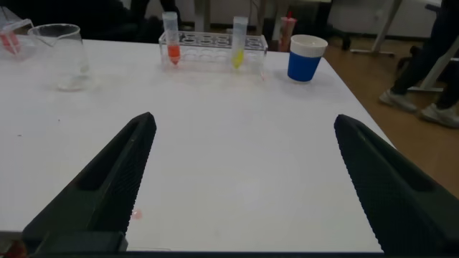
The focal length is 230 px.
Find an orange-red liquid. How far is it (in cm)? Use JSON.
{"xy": [173, 49], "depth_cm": 52.3}
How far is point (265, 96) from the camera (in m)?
0.49
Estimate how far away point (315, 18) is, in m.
3.03
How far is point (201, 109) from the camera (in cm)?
43.6
